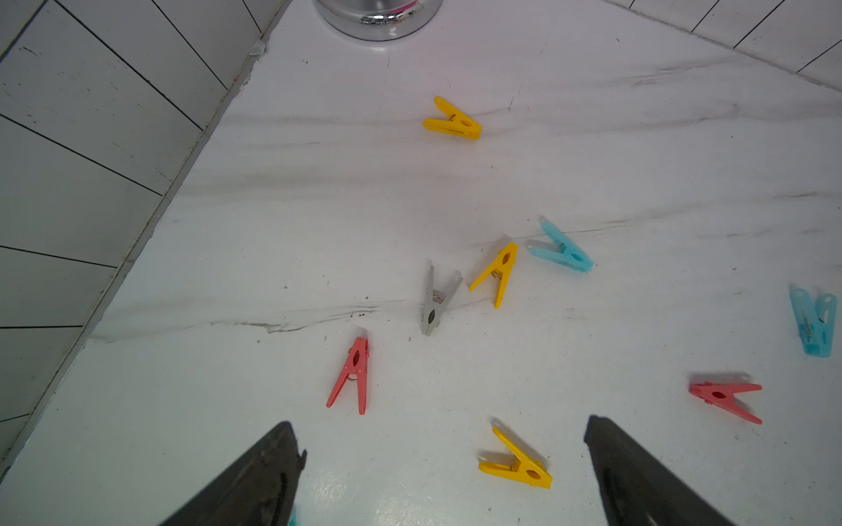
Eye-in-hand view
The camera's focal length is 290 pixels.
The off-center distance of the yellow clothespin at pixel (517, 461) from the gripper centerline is 2.7 in to the right.
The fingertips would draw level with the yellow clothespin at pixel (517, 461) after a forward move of 3.2 in.
